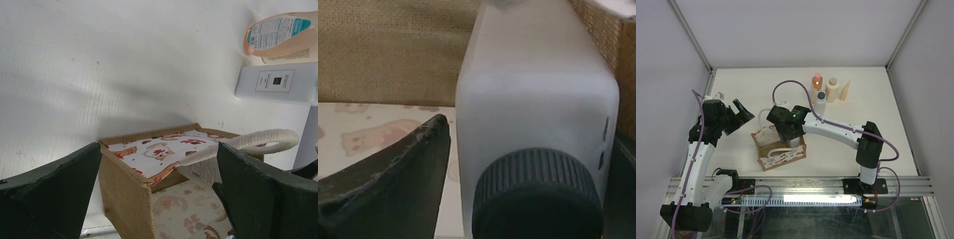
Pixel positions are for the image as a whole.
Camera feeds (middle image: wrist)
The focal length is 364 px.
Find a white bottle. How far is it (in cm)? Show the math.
Pixel: (534, 97)
Edge pixels: (457, 133), (614, 133)
Apparent size = 614 − 457 = 157 px
Actual size ≈ 4.5 cm
Distance = focal length × actual size ÷ apparent size = 364 × 4.5 ÷ 157 = 10.4 cm
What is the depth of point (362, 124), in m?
0.249
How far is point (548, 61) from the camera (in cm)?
10.4
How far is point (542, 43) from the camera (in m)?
0.116
